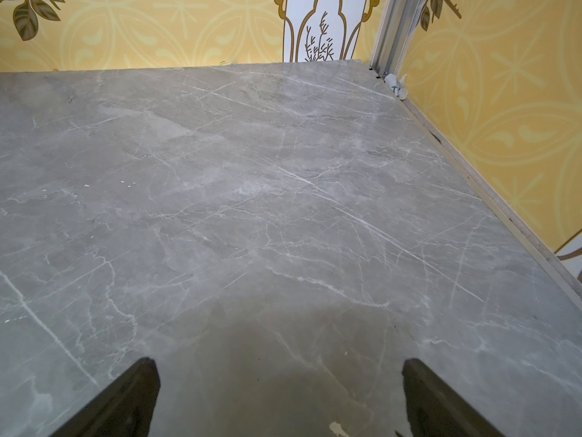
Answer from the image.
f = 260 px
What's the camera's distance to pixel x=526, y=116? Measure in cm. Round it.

It's about 29 cm away.

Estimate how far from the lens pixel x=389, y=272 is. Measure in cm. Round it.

About 20 cm from the camera.

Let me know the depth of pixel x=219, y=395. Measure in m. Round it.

Its depth is about 0.14 m.

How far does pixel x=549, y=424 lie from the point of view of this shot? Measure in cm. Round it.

The camera is 15 cm from pixel x=549, y=424.

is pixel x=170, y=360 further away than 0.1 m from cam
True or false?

True.

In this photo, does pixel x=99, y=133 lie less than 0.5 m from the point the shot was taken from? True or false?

True.

